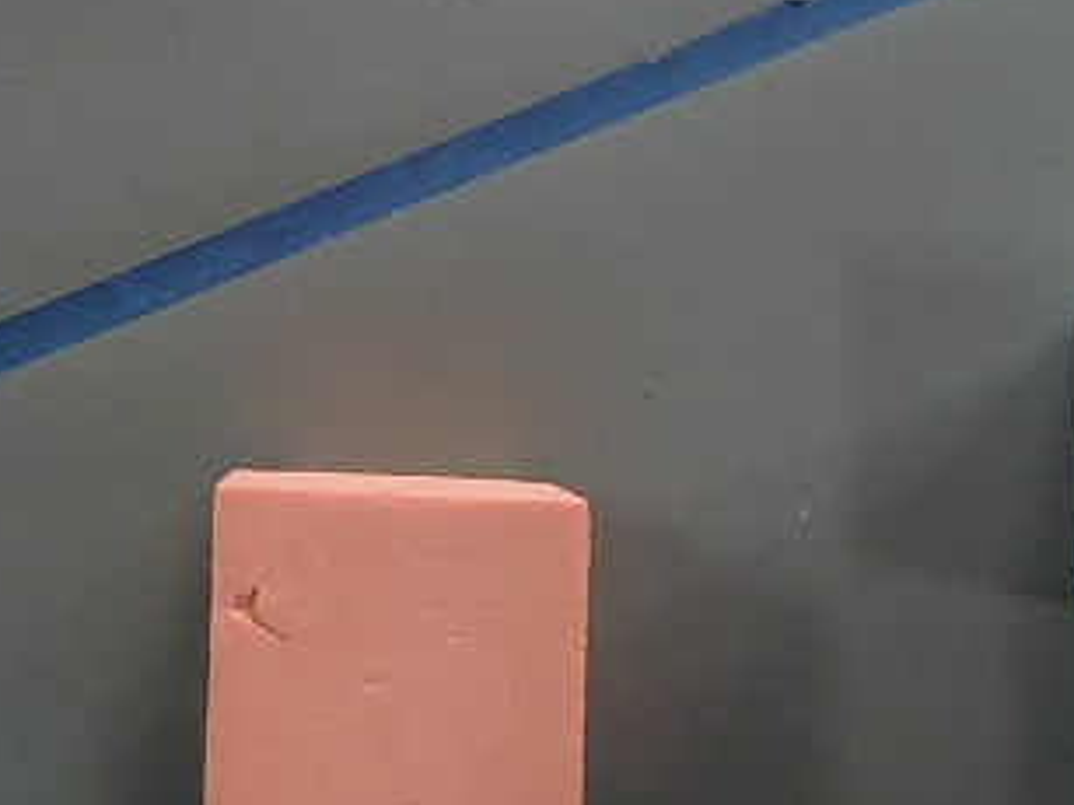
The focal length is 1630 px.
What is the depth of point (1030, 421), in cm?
33.2
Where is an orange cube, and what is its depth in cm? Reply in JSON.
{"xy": [393, 614], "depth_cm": 27.0}
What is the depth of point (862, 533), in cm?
33.0
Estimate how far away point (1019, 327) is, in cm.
33.3
